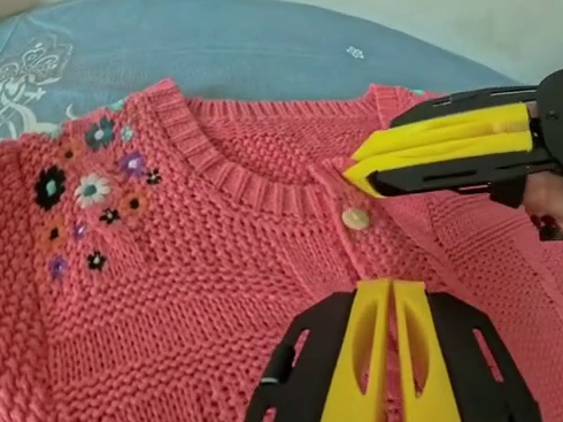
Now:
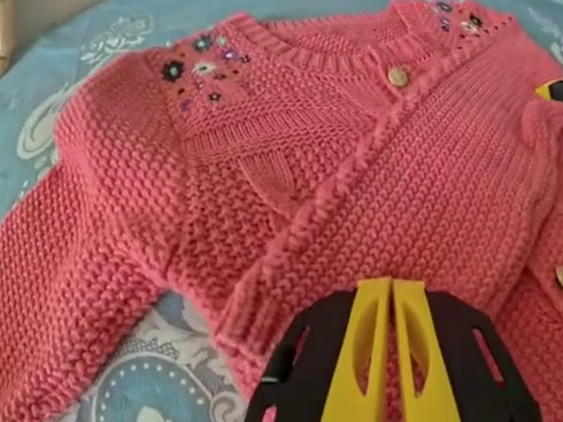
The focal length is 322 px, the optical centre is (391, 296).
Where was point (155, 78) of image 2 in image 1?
[25, 200]
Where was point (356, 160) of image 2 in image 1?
out of view
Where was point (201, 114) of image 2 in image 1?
[76, 297]
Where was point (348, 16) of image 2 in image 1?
[312, 104]
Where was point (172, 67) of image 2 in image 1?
[50, 180]
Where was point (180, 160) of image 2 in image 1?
[50, 405]
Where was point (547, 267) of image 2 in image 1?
out of view
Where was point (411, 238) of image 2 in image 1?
out of view
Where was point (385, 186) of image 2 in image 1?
out of view
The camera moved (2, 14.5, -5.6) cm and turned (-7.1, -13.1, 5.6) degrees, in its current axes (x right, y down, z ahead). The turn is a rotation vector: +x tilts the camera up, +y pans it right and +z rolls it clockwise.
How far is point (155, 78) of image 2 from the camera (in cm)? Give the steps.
Match in image 1: (25, 200)
Lens distortion: too large to triangulate
Estimated depth: about 20.6 cm
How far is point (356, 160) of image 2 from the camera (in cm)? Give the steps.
Match in image 1: out of view, so can't triangulate
Estimated depth: about 21.0 cm
